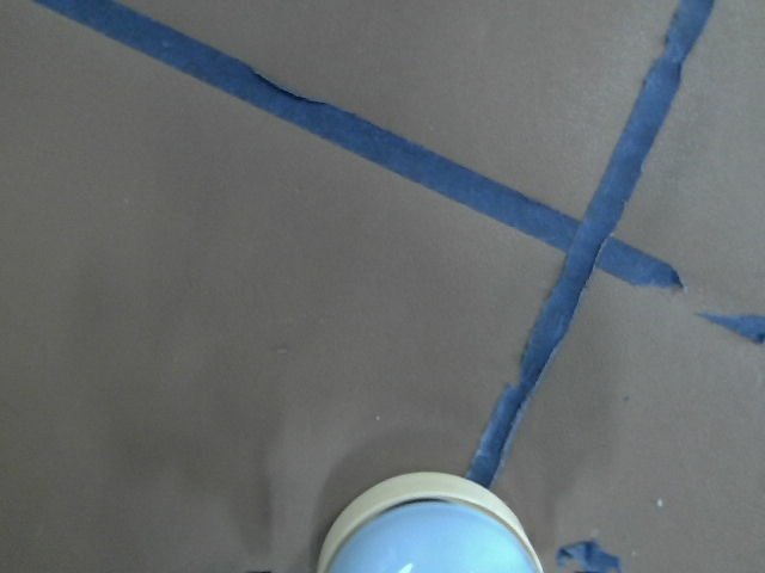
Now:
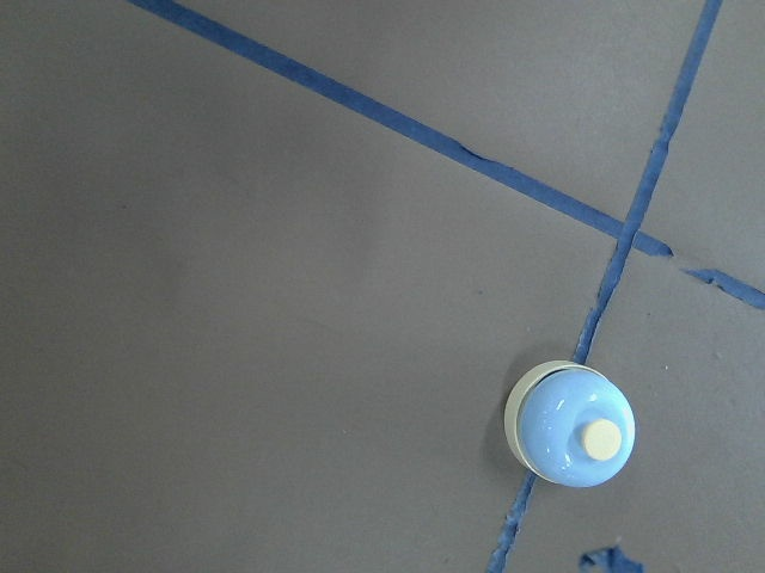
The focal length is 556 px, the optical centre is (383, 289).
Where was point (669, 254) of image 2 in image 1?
[676, 284]
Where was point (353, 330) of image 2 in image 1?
[49, 405]
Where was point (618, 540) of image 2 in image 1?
out of view
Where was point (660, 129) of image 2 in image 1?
[665, 40]
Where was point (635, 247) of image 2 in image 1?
[602, 268]
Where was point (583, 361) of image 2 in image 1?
[488, 481]
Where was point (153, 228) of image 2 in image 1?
out of view
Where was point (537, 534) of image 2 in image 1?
out of view
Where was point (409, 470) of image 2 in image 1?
out of view
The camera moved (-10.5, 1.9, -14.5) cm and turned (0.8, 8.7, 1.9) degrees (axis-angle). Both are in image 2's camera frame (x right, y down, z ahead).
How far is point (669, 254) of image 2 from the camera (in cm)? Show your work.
Match in image 1: (676, 284)
Lens distortion: small
Corrected for the turn = (676, 284) rotated by (-0.8, -8.7, -1.9) degrees = (575, 284)
Disparity in x = 575 - 669 = -94 px
Pixels from centre = 575 - 383 = 192 px
Depth = (focal length · move right - pixels from centre · move ahead) / disparity = (556 · (-10.5) - 192 · (-14.5)) / (-94) = (-5838 - (-2784)) / (-94) = -3054 / (-94) = 32.5 cm
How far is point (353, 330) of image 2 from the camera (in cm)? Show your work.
Match in image 1: (49, 405)
Lens distortion: small
Corrected for the turn = (49, 405) rotated by (-0.8, -8.7, -1.9) degrees = (-75, 441)
Disparity in x = -75 - 353 = -428 px
Pixels from centre = -75 - 383 = -458 px
Depth = (focal length · move right - pixels from centre · move ahead) / disparity = (556 · (-10.5) - (-458) · (-14.5)) / (-428) = (-5838 - 6641) / (-428) = -12479 / (-428) = 29.2 cm
